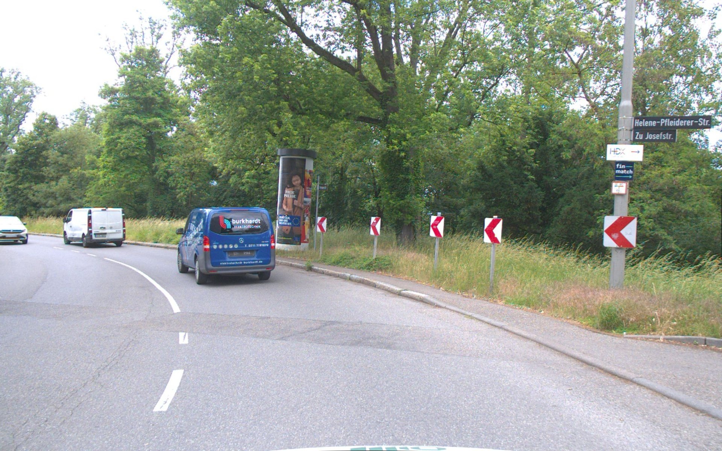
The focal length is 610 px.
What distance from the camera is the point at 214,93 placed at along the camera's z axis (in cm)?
2022

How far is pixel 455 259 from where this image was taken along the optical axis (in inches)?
635

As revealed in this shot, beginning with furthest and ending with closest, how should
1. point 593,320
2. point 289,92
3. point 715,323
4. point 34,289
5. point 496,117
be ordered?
point 289,92 → point 496,117 → point 34,289 → point 593,320 → point 715,323

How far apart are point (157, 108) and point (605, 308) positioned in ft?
142

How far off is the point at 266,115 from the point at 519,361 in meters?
14.6

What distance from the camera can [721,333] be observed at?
8092mm

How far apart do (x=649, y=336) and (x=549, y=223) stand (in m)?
12.4

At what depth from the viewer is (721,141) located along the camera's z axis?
93.1ft

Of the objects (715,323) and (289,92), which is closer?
(715,323)

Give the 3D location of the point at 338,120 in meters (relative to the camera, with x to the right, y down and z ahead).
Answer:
(-1.02, -3.45, 21.60)

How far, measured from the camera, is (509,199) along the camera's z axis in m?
19.3

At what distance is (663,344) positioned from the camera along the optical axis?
7814 millimetres

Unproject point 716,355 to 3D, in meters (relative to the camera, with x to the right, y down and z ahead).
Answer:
(4.19, 1.52, 7.27)

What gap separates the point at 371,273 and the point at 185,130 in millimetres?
33162

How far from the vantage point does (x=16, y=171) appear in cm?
5734

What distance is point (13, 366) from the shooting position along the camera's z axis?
6923 mm

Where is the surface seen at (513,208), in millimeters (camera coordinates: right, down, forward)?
(4710, -429, 19560)

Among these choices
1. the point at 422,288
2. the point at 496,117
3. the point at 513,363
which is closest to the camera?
the point at 513,363

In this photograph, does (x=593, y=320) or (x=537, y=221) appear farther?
(x=537, y=221)

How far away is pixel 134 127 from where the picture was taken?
44.8 m

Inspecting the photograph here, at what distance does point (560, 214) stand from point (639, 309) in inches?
397

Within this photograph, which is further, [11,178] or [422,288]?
[11,178]

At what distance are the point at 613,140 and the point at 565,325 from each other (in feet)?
29.6
